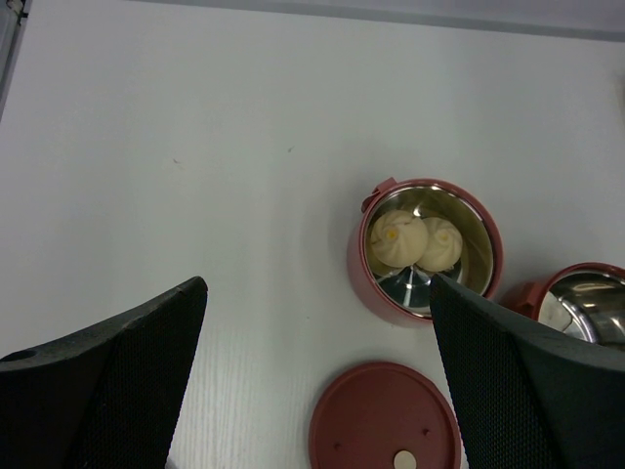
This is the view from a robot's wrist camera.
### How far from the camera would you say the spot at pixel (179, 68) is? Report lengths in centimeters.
The depth is 47.1 cm.

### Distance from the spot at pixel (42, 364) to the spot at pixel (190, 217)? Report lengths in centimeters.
They're about 36.3 cm apart.

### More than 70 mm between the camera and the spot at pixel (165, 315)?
yes

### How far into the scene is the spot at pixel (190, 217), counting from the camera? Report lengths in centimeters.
41.6 cm from the camera.

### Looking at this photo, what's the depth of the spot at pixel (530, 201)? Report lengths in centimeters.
Approximately 46.4 cm.

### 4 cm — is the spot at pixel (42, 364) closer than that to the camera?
no

